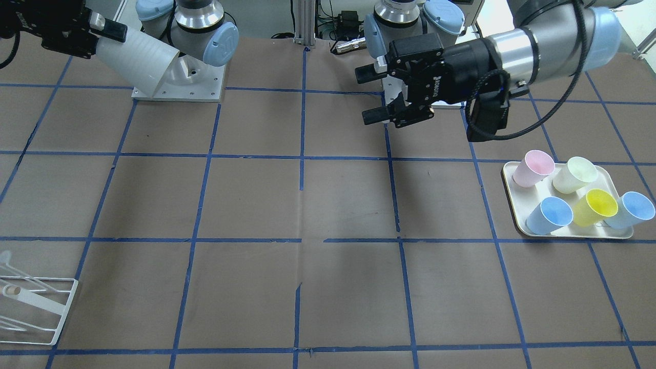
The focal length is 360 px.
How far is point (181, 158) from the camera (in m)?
0.949
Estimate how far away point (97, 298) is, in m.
0.769
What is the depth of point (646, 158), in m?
1.028
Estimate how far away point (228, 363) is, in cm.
71.6
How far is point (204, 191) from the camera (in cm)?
90.6
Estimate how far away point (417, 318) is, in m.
0.774
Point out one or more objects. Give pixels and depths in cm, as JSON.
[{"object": "blue cup at tray end", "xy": [634, 207], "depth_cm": 87.9}, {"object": "white wire cup rack", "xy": [20, 295], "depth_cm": 62.6}, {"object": "yellow cup", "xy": [597, 204], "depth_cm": 88.4}, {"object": "pale green cup", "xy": [578, 171], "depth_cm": 93.1}]
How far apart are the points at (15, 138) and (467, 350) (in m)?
1.234
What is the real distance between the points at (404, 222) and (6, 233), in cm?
93.6
